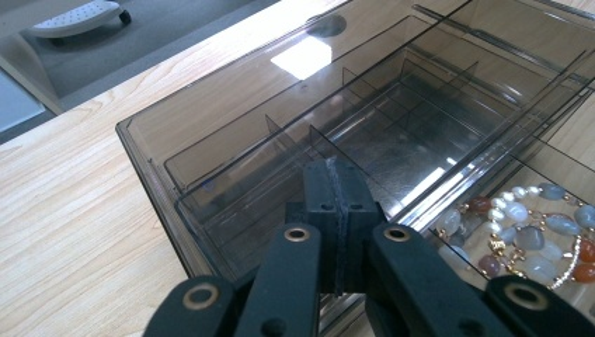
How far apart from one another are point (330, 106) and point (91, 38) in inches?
65.55

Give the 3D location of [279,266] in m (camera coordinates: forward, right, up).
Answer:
(0.061, -0.003, -0.020)

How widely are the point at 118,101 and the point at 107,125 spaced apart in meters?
0.03

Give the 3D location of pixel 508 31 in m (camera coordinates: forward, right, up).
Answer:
(0.189, 0.133, 0.086)

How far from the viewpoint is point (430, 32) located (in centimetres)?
23.3

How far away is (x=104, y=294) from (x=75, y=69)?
1490mm

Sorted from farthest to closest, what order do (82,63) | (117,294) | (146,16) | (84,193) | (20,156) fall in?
(146,16)
(82,63)
(20,156)
(84,193)
(117,294)

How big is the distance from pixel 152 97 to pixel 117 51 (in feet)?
4.34

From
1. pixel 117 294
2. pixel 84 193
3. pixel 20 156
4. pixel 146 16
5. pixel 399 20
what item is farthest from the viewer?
pixel 146 16

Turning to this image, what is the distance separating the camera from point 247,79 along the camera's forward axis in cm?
18.4

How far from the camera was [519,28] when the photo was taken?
18.3 centimetres

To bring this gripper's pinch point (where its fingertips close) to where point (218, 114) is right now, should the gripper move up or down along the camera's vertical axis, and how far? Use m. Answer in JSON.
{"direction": "up", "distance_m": 0.039}

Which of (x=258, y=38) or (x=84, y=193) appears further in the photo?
(x=258, y=38)

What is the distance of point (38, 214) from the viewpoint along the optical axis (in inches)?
9.74

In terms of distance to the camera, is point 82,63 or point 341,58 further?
point 82,63

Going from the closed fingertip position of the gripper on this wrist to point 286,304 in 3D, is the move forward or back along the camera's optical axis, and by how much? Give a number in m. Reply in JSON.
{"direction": "back", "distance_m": 0.060}

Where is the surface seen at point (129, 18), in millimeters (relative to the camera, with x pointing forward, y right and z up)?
(1477, -816, 730)

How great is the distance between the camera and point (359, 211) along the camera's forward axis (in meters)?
0.08

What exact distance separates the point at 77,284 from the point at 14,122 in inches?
50.28

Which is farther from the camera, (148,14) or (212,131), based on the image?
(148,14)

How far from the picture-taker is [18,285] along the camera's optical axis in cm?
21.6

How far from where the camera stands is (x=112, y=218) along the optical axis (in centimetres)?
23.9

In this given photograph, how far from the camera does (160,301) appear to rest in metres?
0.20

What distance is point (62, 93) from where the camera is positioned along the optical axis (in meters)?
1.24

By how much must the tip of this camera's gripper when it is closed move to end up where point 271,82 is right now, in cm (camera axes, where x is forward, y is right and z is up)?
(8.4, -2.7, 6.2)

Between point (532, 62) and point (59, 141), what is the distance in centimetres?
39.2

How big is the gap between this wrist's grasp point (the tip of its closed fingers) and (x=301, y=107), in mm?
125
